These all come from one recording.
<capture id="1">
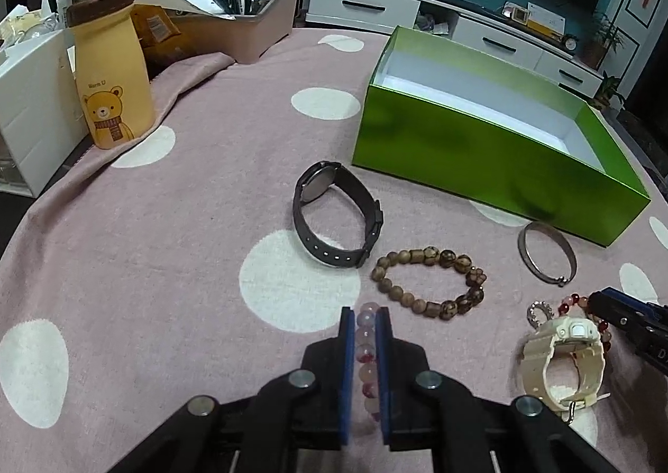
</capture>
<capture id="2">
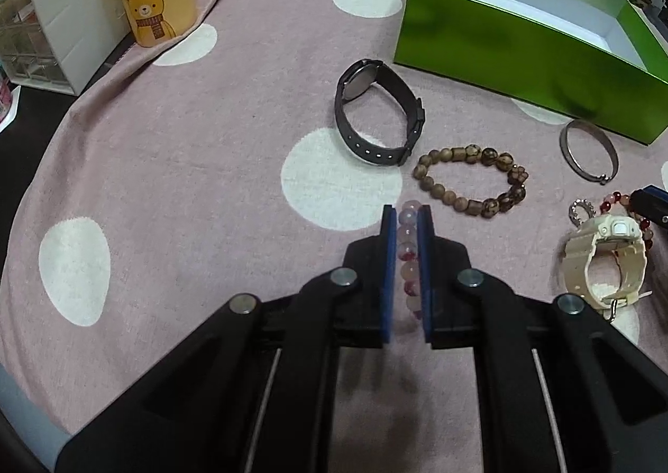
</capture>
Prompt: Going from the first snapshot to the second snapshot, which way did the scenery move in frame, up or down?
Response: Up.

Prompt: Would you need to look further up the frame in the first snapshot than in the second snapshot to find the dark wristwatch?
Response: No.

